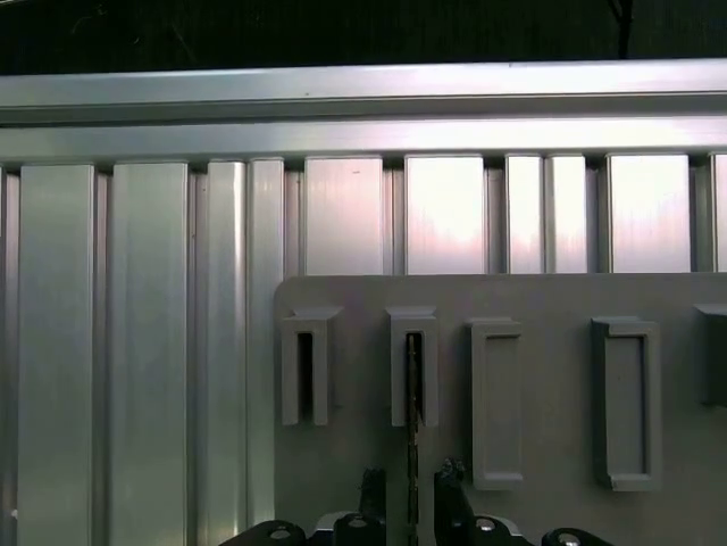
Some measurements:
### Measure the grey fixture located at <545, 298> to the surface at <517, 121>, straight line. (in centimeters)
7.0 cm.

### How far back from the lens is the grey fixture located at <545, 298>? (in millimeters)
168 mm.

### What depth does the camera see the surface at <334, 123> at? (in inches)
7.0 in.

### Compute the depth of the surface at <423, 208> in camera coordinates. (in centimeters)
17.5 cm.

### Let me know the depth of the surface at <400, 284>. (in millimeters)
170 mm.

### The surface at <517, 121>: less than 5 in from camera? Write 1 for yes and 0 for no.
0

